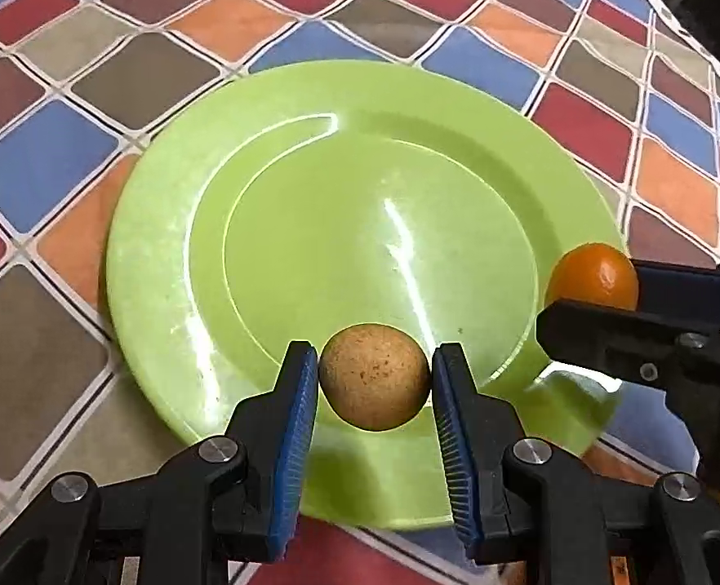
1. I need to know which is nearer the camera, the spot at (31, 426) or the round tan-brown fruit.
the round tan-brown fruit
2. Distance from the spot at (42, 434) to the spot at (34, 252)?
roughly 7.9 centimetres
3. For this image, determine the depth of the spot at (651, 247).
roughly 24.1 centimetres
